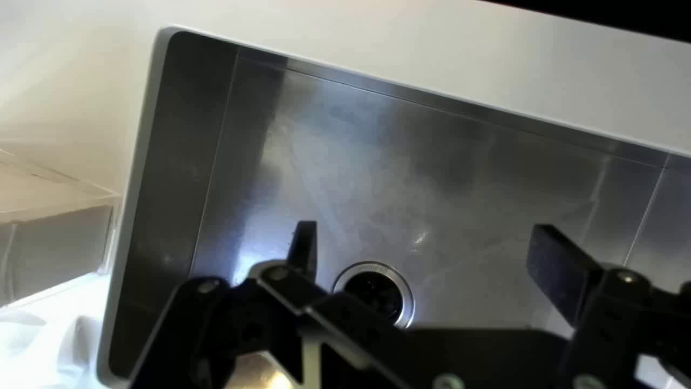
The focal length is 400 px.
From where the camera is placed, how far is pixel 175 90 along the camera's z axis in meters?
0.453

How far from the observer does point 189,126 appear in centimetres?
50.2

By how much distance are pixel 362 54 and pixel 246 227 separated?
0.342m

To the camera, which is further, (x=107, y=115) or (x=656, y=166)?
(x=656, y=166)

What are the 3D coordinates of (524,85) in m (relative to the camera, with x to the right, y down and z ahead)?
(0.152, -0.094, 0.340)

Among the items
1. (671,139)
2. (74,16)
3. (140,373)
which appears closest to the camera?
(140,373)

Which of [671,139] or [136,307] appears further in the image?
[136,307]

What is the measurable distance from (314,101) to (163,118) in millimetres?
201

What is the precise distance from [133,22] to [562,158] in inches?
20.37

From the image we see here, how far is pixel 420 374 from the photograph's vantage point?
0.071 m

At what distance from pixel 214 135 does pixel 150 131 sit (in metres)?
0.139

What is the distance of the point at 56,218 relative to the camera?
0.367 m

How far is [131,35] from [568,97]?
1.391 ft

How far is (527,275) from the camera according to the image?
1.743ft

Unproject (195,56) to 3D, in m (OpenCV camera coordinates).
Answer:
(-0.181, -0.165, 0.472)

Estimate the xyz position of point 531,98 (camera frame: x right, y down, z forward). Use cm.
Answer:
(15.7, -8.4, 34.0)

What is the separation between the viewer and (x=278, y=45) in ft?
1.240

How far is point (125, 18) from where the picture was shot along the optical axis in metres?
0.408

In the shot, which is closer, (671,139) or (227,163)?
(671,139)

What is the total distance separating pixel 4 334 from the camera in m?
0.490

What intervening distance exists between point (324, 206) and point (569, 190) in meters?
0.324

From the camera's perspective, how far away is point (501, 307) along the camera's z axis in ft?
1.783

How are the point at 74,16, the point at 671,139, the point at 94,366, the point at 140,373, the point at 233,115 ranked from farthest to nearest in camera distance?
1. the point at 233,115
2. the point at 94,366
3. the point at 74,16
4. the point at 671,139
5. the point at 140,373
